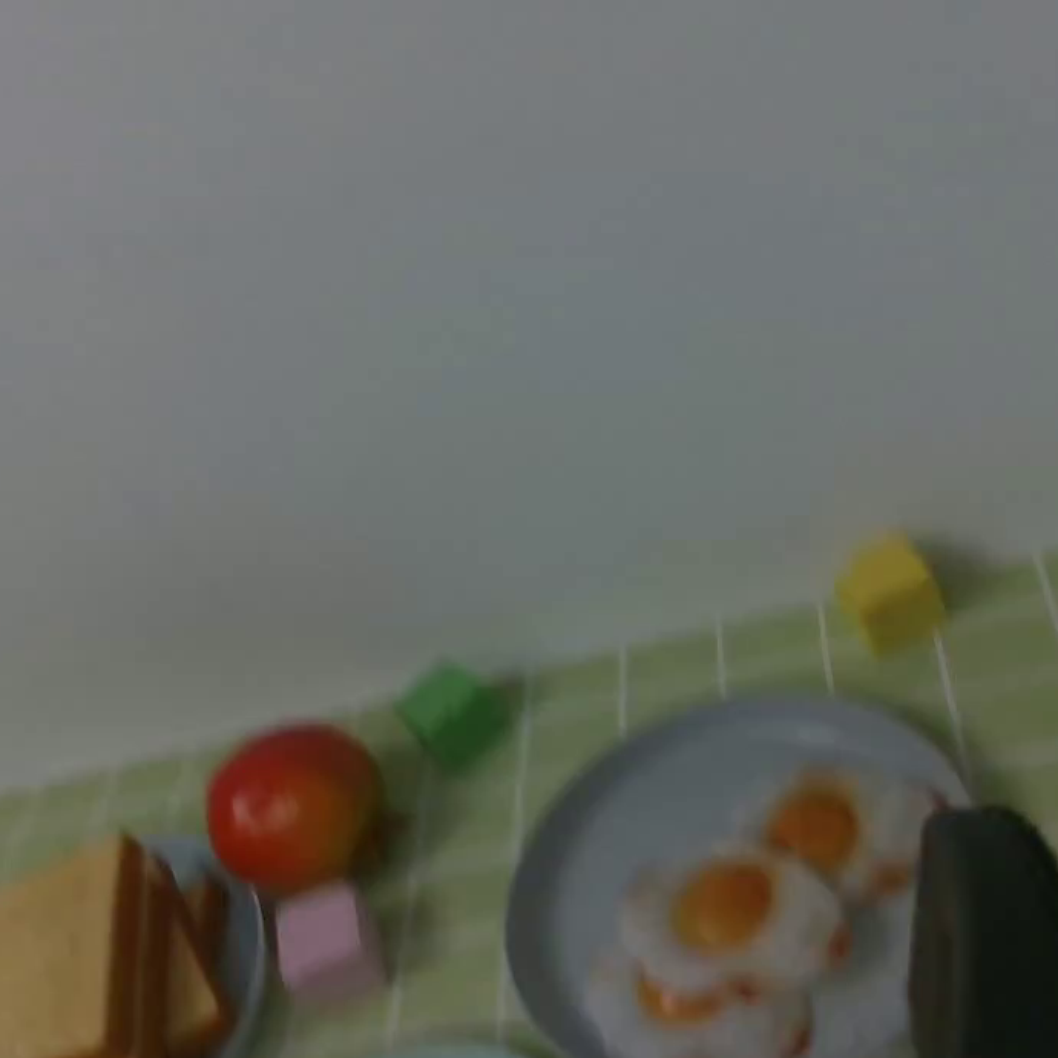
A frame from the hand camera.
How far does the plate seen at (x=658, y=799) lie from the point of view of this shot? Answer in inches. 19.9 inches.
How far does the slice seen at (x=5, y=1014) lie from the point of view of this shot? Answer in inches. 19.1 inches.
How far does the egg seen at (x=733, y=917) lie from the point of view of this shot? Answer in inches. 17.8 inches.
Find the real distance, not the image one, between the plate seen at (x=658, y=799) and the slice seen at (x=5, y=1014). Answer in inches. 9.4 inches.
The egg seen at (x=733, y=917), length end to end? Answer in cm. 7.5 centimeters.
